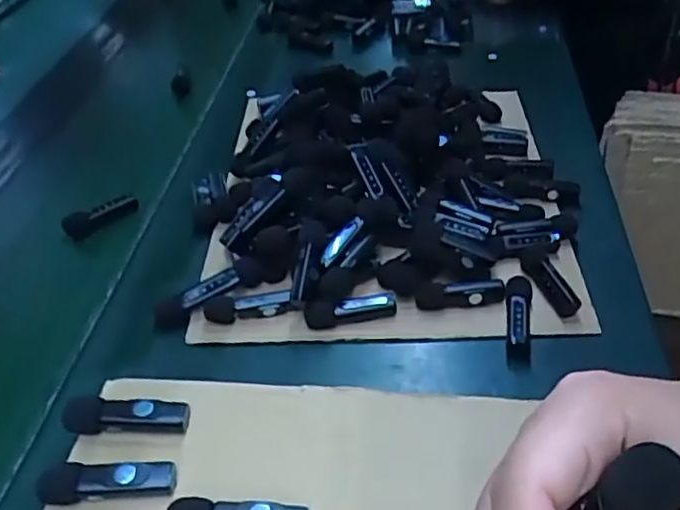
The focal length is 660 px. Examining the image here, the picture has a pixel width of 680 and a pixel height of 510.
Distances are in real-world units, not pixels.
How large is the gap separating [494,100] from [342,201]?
0.27 m

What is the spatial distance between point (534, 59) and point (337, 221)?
1.289ft

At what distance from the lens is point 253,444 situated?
349 millimetres

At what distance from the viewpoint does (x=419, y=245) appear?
1.632ft

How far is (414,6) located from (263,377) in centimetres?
57.8

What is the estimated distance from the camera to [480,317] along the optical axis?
0.47 meters

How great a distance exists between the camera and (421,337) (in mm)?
463

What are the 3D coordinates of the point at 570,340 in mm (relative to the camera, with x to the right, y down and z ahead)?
(161, 60, 451)

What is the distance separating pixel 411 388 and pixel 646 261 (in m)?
0.42

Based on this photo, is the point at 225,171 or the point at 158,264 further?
the point at 225,171

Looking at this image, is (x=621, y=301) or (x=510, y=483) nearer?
(x=510, y=483)

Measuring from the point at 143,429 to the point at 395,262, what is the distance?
217mm

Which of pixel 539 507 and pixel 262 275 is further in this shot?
pixel 262 275

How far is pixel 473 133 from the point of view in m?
0.61

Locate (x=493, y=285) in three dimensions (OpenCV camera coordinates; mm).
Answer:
(111, 22, 471)

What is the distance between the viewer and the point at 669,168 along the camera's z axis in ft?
2.34

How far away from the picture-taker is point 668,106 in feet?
2.41

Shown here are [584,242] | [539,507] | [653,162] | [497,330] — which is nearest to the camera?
[539,507]

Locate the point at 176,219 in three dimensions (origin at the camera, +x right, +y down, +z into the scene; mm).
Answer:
(-136, -30, 559)

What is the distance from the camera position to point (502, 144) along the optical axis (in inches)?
23.84

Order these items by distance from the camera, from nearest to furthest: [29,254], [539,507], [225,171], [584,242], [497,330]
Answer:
[539,507] < [497,330] < [584,242] < [225,171] < [29,254]

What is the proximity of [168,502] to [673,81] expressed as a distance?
91.6 centimetres

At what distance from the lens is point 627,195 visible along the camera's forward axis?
0.73 m
